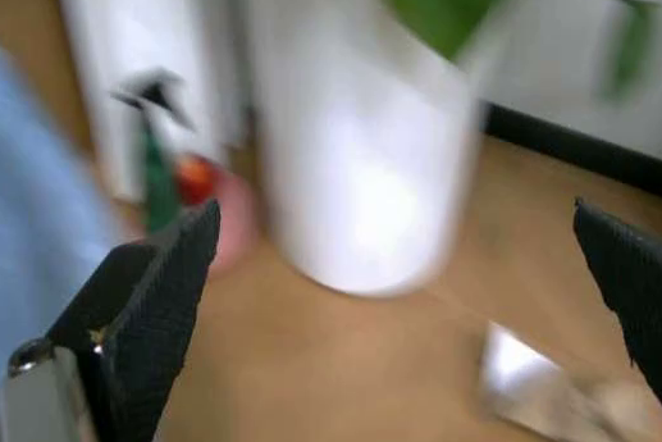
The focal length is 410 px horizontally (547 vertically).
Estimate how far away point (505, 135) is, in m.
0.954
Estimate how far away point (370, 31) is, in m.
0.449
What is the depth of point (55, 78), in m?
0.755
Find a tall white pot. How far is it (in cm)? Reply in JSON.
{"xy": [371, 119], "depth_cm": 50.6}
